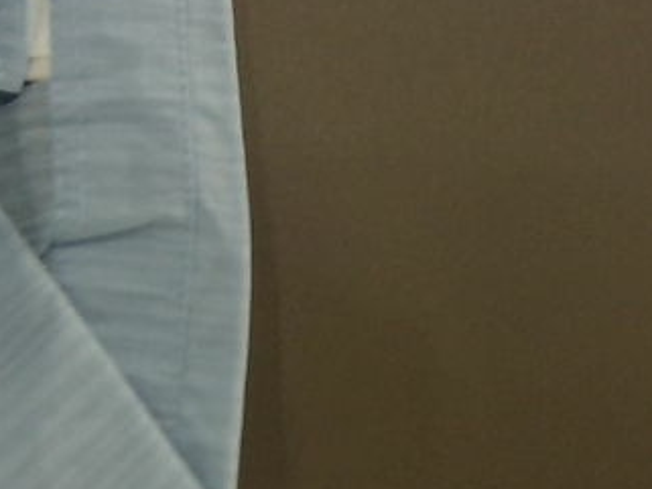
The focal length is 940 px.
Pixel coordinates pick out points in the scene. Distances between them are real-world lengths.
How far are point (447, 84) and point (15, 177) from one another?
10.0 cm

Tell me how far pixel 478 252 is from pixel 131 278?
80mm

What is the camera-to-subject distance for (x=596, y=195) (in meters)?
0.229

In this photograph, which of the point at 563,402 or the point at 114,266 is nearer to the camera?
the point at 114,266

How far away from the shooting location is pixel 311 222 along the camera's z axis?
8.38 inches

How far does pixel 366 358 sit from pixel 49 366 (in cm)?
6.9

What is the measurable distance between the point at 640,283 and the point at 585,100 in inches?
1.82

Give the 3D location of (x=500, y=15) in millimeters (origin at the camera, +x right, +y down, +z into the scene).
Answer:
(42, -55, 224)

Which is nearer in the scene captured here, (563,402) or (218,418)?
(218,418)

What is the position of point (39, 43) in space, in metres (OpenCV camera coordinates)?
(-0.062, -0.043, 0.198)

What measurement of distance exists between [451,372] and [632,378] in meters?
0.046

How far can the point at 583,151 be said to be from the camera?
0.228 meters

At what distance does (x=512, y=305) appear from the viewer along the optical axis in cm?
22.3

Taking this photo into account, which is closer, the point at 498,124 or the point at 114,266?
the point at 114,266

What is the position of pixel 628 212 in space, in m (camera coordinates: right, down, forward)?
(0.073, -0.008, 0.231)

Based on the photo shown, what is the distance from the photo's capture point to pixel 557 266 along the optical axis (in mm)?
226

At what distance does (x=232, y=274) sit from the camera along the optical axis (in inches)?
8.01

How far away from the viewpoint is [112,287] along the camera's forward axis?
199mm

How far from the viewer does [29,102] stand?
7.75 inches

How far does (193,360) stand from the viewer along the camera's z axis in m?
0.202

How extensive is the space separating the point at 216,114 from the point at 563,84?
8.5cm
